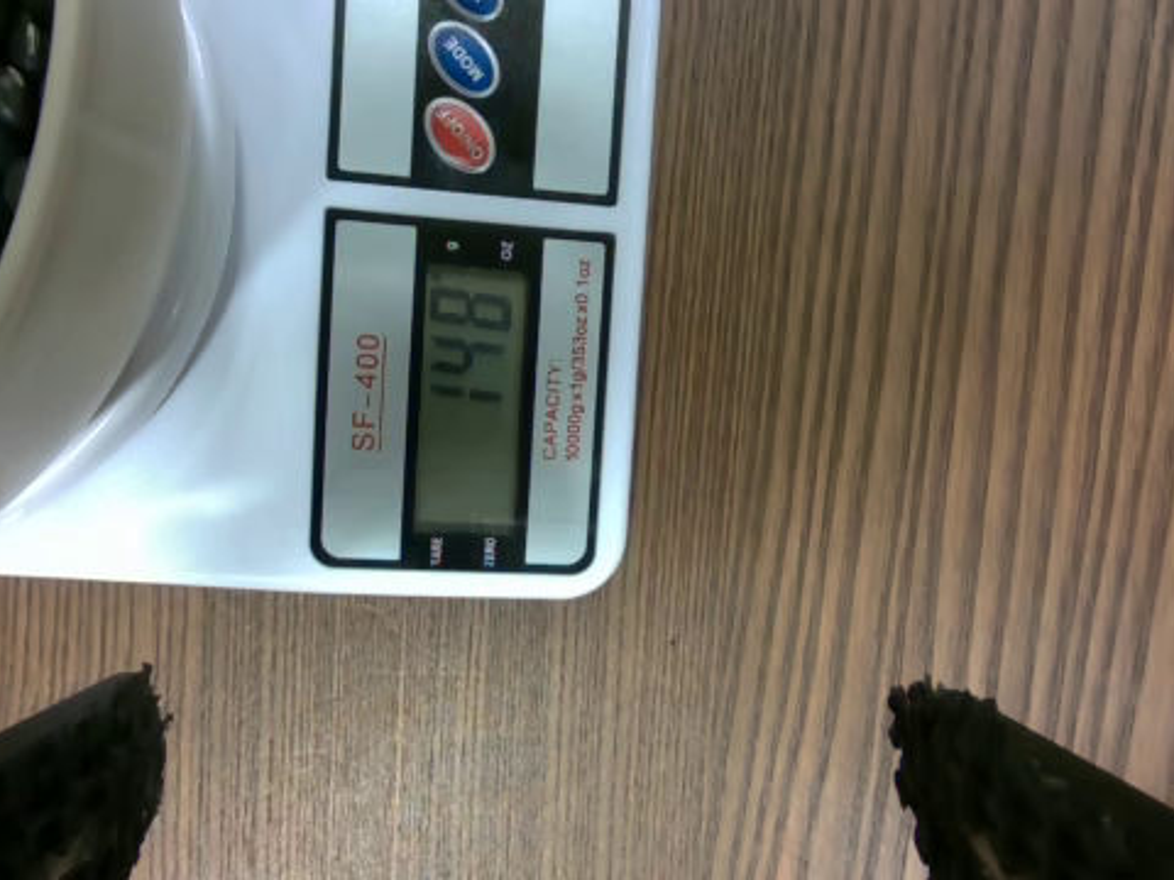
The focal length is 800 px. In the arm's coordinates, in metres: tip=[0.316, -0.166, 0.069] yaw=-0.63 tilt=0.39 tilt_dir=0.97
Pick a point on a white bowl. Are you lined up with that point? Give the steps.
White bowl: pixel (55, 380)
Spot straight below the gripper: (549, 590)
Gap right in the image: about -0.052 m
Gap up in the image: about 0.040 m
Image right, in the arm's axes = (cos(yaw), sin(yaw)) = (cos(-0.63), sin(-0.63)) = (0.808, -0.589)
Image up, in the arm's axes = (-sin(yaw), cos(yaw)) = (0.589, 0.808)
Move = gap right * image right + gap up * image up = -0.052 * (0.808, -0.589) + 0.040 * (0.589, 0.808) = (-0.018, 0.063) m
Target = tip + move = (0.316, -0.166) + (-0.018, 0.063) = (0.298, -0.103) m
Length of the move = sqrt((-0.018)^2 + 0.063^2) = 0.066 m
Lined up (within 0.02 m)? 0.066 >= 0.02, so no
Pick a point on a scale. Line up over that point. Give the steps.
Scale: pixel (382, 451)
Spot straight below the gripper: (549, 590)
Gap right in the image: about -0.031 m
Gap up in the image: about 0.028 m
Image right, in the arm's axes = (cos(yaw), sin(yaw)) = (cos(-0.63), sin(-0.63)) = (0.808, -0.589)
Image up, in the arm's axes = (-sin(yaw), cos(yaw)) = (0.589, 0.808)
Move = gap right * image right + gap up * image up = -0.031 * (0.808, -0.589) + 0.028 * (0.589, 0.808) = (-0.009, 0.041) m
Target = tip + move = (0.316, -0.166) + (-0.009, 0.041) = (0.307, -0.125) m
Length of the move = sqrt((-0.009)^2 + 0.041^2) = 0.042 m
Lined up already (within 0.02 m)? 0.042 >= 0.02, so no
